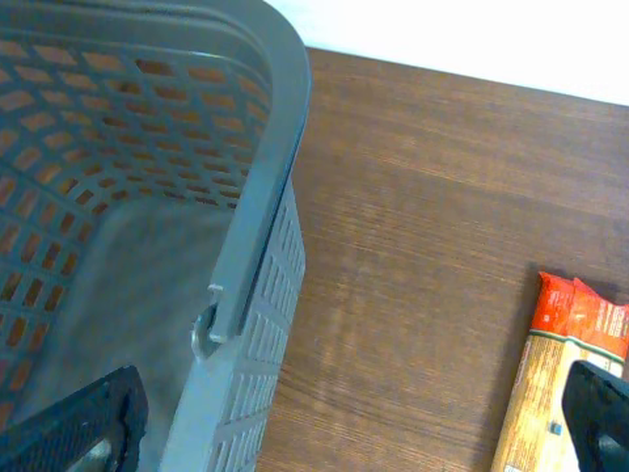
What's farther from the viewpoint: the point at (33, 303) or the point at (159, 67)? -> point at (33, 303)
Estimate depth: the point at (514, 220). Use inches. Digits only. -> 17.6
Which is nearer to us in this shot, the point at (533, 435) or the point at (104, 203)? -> point at (533, 435)
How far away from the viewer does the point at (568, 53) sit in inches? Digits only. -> 17.4
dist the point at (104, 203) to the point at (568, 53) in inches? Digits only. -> 21.2
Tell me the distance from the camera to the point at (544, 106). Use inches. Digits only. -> 19.2
